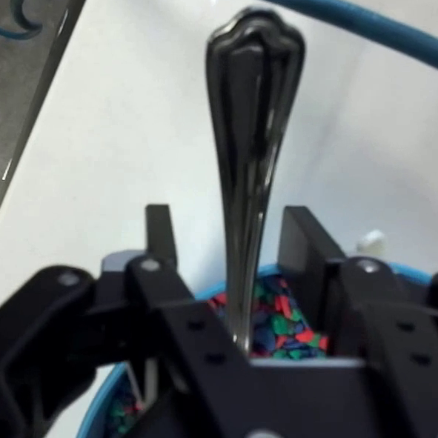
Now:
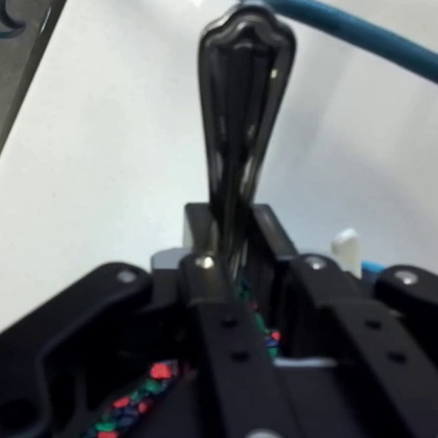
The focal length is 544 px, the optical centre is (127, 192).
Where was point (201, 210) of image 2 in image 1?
moved
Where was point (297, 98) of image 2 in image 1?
[318, 97]
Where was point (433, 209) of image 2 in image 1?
out of view
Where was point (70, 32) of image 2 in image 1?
[88, 34]
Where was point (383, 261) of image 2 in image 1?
[408, 261]
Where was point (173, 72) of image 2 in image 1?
[191, 72]
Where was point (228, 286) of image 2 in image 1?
on the gripper
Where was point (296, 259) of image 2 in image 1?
on the gripper
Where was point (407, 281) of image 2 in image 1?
on the gripper
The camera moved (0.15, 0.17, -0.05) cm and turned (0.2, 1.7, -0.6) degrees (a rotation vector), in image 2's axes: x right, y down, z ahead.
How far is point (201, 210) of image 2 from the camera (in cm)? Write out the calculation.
Same point in image 1: it moved, so can't triangulate
Depth ≈ 16.1 cm
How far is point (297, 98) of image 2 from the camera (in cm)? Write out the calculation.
Same point in image 1: (318, 97)
Lens distortion: small
Without the rotation = (318, 97) rotated by (-0.2, -1.7, 0.6) degrees = (301, 102)
Shift in x = 301 - 297 = 4 px, too small to triangulate
Depth ≈ 23.6 cm
